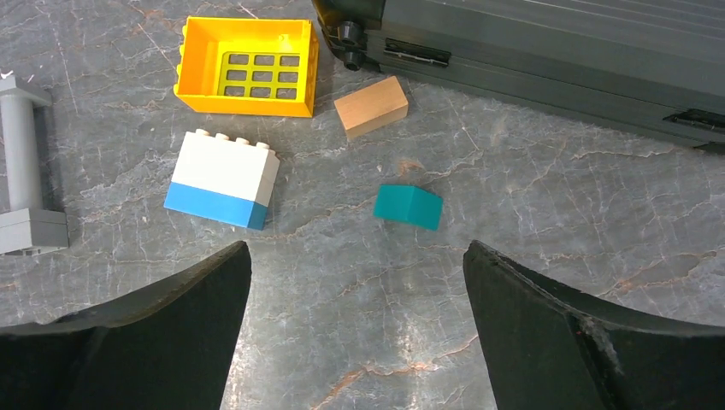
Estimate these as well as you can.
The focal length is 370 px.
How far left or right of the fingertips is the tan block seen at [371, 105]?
Right by 9 mm
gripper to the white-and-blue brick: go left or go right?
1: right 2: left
2: left
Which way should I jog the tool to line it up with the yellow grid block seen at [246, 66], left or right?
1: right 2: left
2: left
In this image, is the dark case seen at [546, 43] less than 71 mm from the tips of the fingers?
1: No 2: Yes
1: No
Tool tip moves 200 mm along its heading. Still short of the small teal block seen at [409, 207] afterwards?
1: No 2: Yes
1: No
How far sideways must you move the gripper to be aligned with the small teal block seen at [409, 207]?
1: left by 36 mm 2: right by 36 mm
2: right by 36 mm
